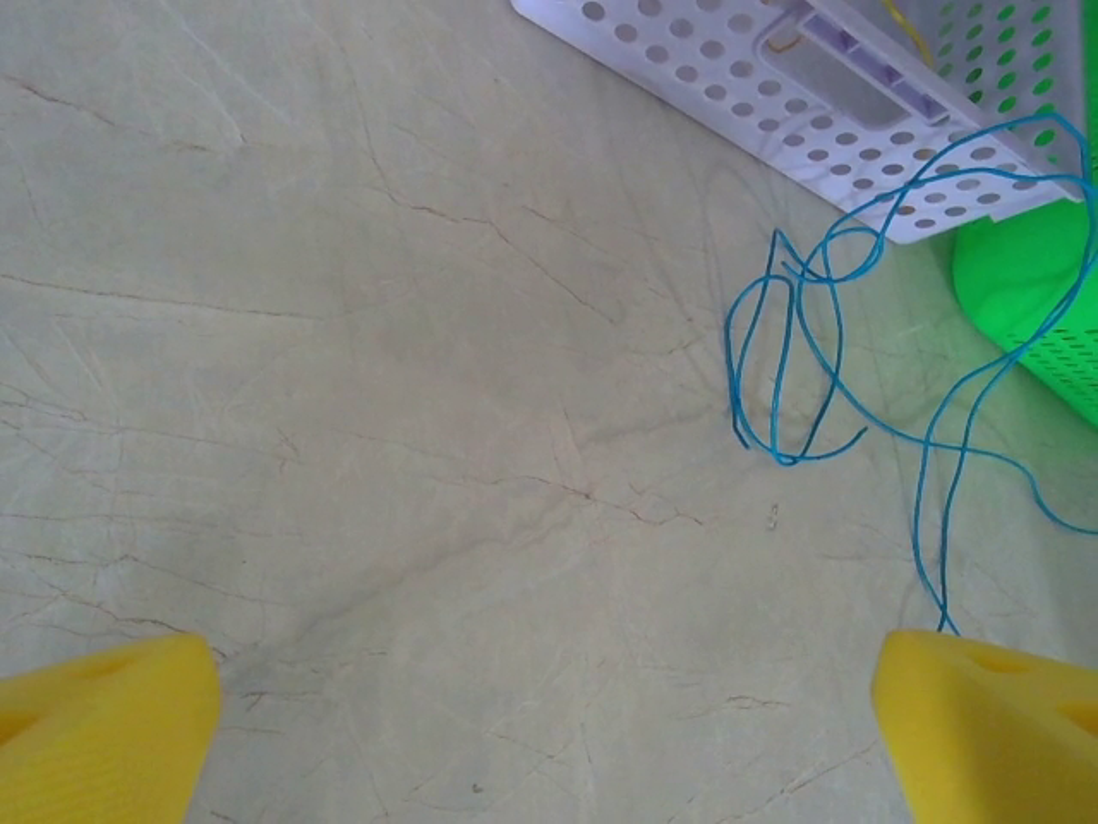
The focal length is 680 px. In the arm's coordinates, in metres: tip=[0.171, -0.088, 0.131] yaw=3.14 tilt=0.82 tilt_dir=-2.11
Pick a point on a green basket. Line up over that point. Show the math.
Green basket: pixel (1016, 266)
Going straight down, the gripper lands at: (344, 619)
Error right in the image: about 0.300 m
Error up in the image: about 0.154 m
Image right, in the arm's axes = (cos(yaw), sin(yaw)) = (cos(3.14), sin(3.14)) = (-1.000, 0.002)
Image up, in the arm's axes = (-sin(yaw), cos(yaw)) = (-0.002, -1.000)
Move = error right * image right + error up * image up = 0.300 * (-1.000, 0.002) + 0.154 * (-0.002, -1.000) = (-0.300, -0.153) m
Target = tip + move = (0.171, -0.088) + (-0.300, -0.153) = (-0.129, -0.241) m
Length of the move = sqrt((-0.300)^2 + (-0.153)^2) = 0.337 m
Lined up already (within 0.02 m)? 0.337 >= 0.02, so no
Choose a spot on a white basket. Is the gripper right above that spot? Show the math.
White basket: pixel (820, 86)
Going straight down, the gripper lands at: (344, 619)
Error right in the image: about 0.155 m
Error up in the image: about 0.193 m
Image right, in the arm's axes = (cos(yaw), sin(yaw)) = (cos(3.14), sin(3.14)) = (-1.000, 0.002)
Image up, in the arm's axes = (-sin(yaw), cos(yaw)) = (-0.002, -1.000)
Move = error right * image right + error up * image up = 0.155 * (-1.000, 0.002) + 0.193 * (-0.002, -1.000) = (-0.155, -0.193) m
Target = tip + move = (0.171, -0.088) + (-0.155, -0.193) = (0.016, -0.281) m
Length of the move = sqrt((-0.155)^2 + (-0.193)^2) = 0.248 m
Lined up (within 0.02 m)? 0.248 >= 0.02, so no
